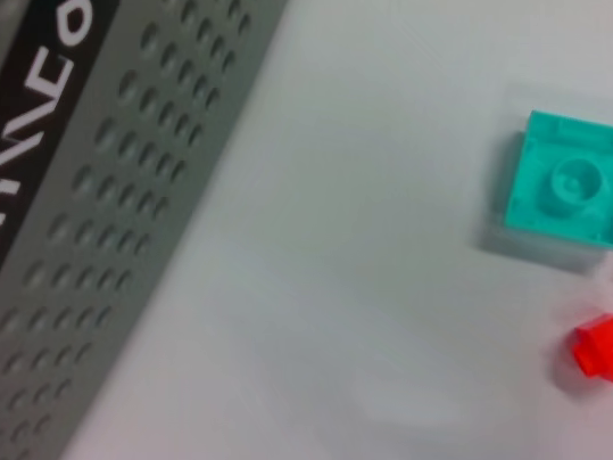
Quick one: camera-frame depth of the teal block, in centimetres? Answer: About 19.0 cm.
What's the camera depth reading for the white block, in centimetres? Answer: Can't see any white block.
